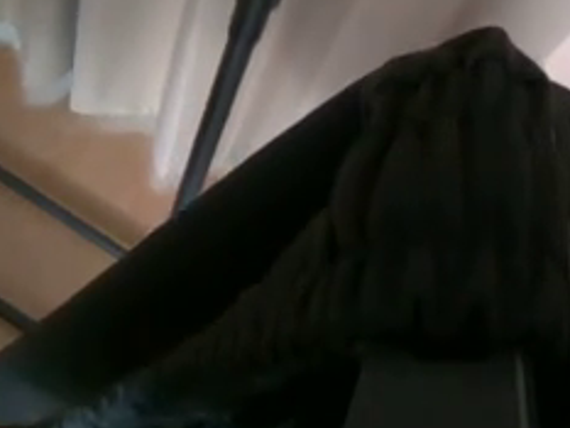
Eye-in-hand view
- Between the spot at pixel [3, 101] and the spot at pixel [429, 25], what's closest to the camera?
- The spot at pixel [429, 25].
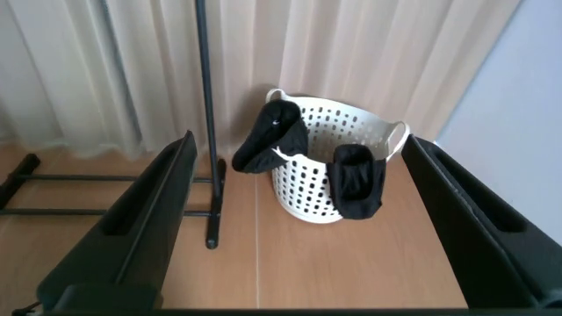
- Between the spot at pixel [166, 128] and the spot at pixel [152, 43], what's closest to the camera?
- The spot at pixel [152, 43].
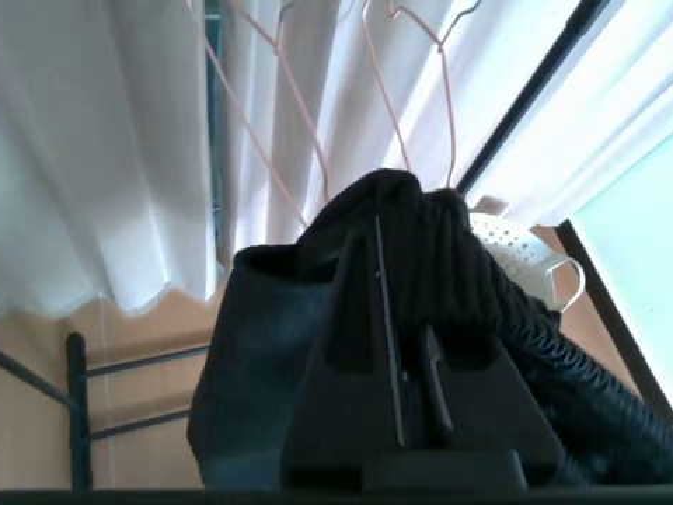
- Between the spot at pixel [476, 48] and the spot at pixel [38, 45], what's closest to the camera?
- The spot at pixel [38, 45].
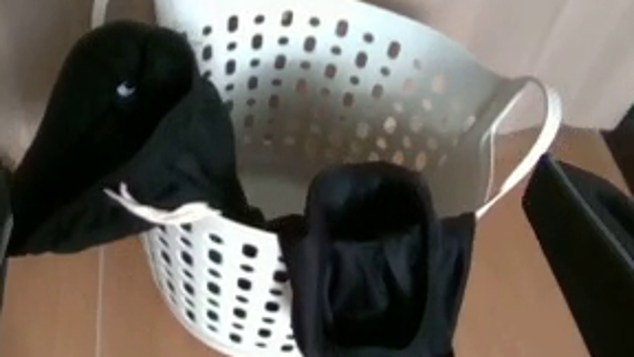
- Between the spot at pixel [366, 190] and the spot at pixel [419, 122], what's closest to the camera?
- The spot at pixel [366, 190].
